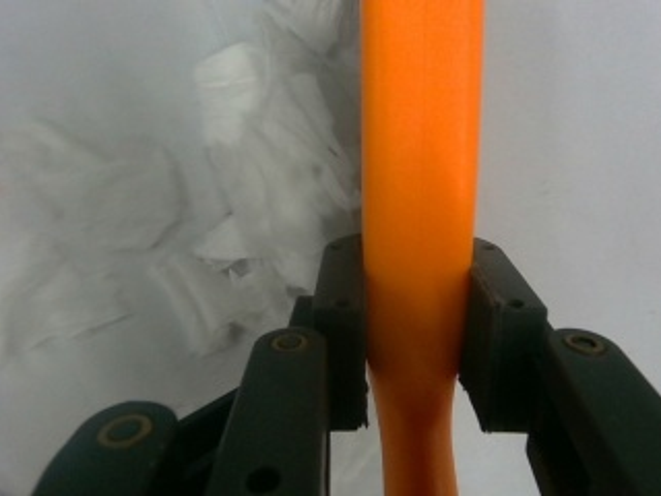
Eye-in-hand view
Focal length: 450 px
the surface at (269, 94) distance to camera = 0.140 m.
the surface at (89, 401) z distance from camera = 0.159 m.
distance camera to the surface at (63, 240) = 0.153 m.
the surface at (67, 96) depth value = 0.150 m.
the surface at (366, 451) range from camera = 0.165 m.
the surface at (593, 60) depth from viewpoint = 0.150 m.
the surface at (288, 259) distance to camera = 0.152 m.
